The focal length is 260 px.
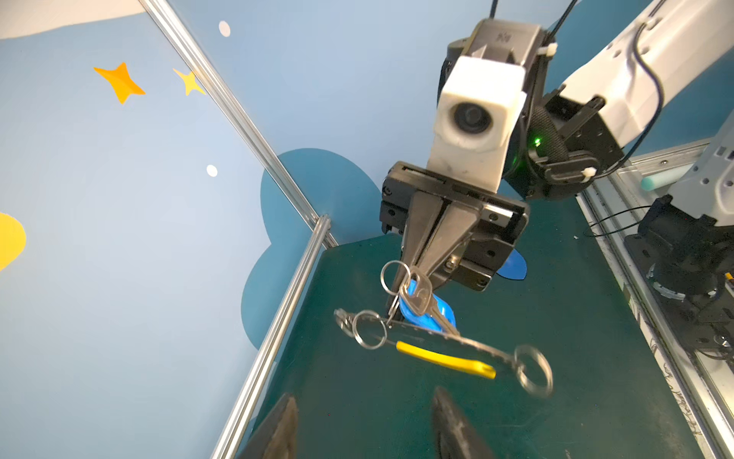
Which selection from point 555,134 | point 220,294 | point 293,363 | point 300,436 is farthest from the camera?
point 293,363

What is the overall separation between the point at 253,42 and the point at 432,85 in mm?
391

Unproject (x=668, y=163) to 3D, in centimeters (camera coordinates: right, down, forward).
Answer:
(62.6, -17.7, 52.7)

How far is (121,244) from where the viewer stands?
42.6 cm

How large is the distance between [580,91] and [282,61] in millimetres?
557

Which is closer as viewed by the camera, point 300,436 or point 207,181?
point 300,436

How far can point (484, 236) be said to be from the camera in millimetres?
177

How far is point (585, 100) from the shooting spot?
0.754 ft

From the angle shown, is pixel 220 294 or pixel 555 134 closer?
pixel 555 134

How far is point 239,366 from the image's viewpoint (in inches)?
22.90

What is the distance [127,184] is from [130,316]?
213 millimetres

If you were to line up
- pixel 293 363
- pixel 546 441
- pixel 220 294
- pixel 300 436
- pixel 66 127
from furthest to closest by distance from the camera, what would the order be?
pixel 293 363, pixel 220 294, pixel 300 436, pixel 66 127, pixel 546 441

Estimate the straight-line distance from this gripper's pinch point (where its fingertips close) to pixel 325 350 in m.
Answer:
0.56

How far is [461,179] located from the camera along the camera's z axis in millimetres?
175

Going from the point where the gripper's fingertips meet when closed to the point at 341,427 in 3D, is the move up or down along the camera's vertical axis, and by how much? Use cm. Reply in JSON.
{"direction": "down", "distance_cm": 25.5}

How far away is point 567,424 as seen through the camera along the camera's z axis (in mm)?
355

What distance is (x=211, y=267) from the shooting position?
0.56m

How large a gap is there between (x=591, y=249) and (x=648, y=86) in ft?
1.20

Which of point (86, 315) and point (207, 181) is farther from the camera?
point (207, 181)

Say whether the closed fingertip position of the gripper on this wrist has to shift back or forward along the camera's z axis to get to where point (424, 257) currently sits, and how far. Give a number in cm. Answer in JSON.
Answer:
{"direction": "forward", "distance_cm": 6.2}

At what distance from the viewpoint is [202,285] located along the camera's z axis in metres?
0.54

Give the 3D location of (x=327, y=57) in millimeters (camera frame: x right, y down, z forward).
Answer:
(-73, -386, 539)

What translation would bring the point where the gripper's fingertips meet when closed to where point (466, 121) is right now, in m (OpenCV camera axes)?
(0.051, -0.111, 0.030)

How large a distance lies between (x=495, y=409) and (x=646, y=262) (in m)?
0.34

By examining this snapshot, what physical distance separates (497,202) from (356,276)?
0.59m

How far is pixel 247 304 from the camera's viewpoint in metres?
0.62

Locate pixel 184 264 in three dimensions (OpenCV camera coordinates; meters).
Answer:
(-0.354, 0.017, 0.513)
